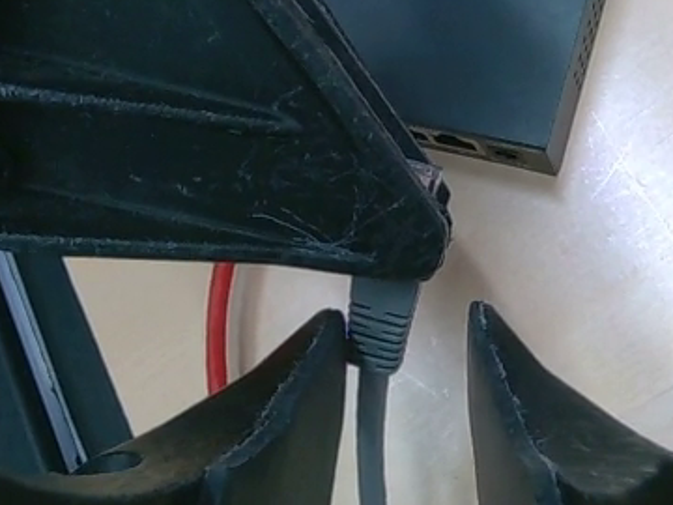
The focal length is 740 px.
Work out how far the grey boot at (380, 318) is from the camera's viewpoint.
5.7 in.
Now find how far the point at (344, 264) is from the grey boot at (380, 318).
0.8 in.
What's the camera depth reading for the point at (206, 135)?
4.7 in.
